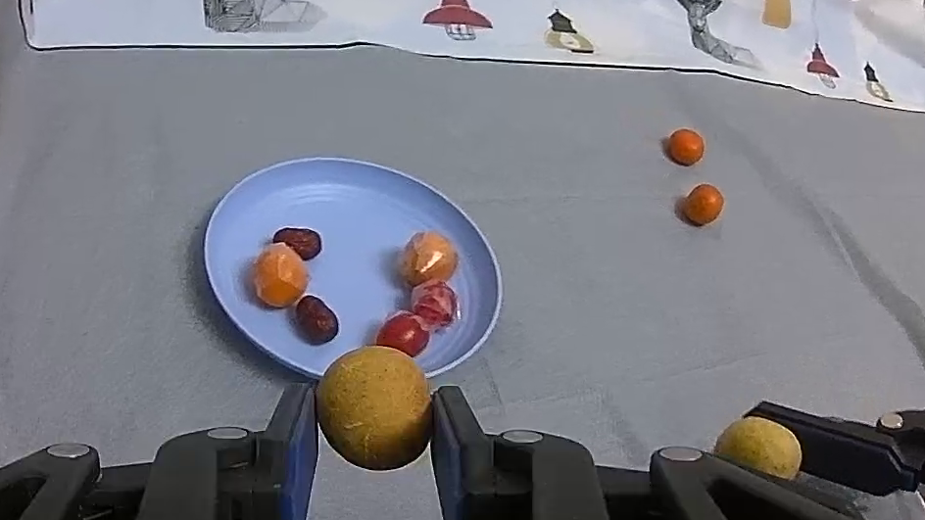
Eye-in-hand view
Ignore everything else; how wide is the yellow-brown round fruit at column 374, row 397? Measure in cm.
~2.1 centimeters

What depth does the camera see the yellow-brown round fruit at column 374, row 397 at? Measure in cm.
~13.3 centimeters

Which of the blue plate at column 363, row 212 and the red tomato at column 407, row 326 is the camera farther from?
The blue plate

